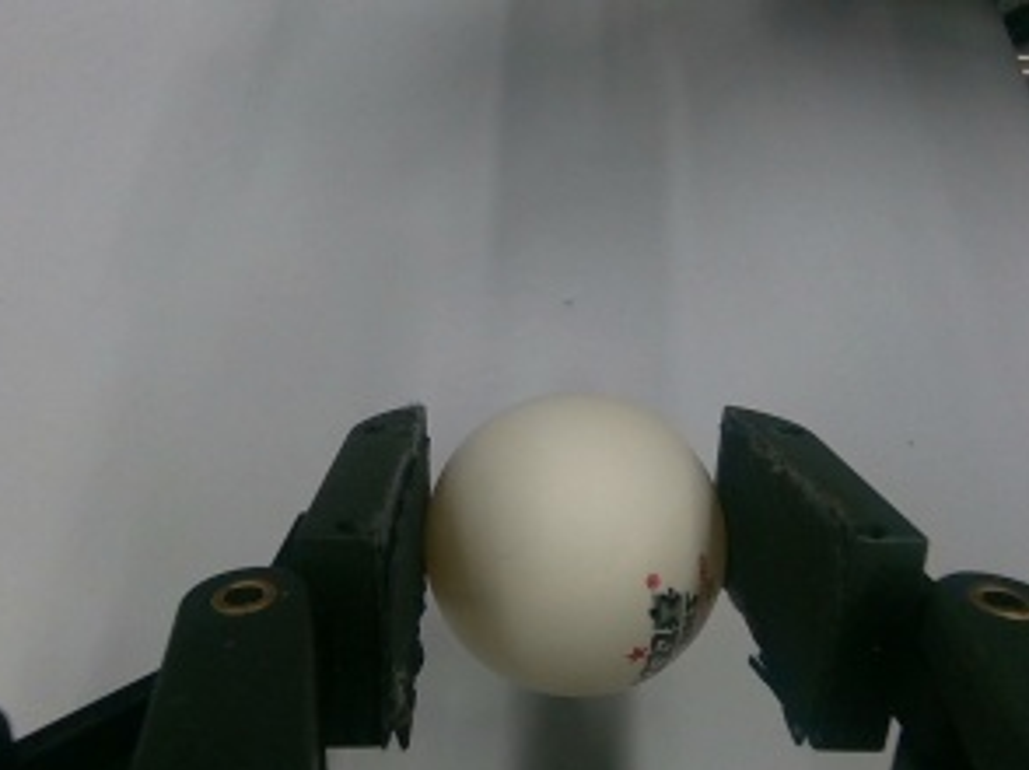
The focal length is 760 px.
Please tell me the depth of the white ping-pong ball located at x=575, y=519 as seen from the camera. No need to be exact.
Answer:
Around 7 cm.
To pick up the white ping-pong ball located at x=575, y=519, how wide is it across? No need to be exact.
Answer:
Around 3 cm.
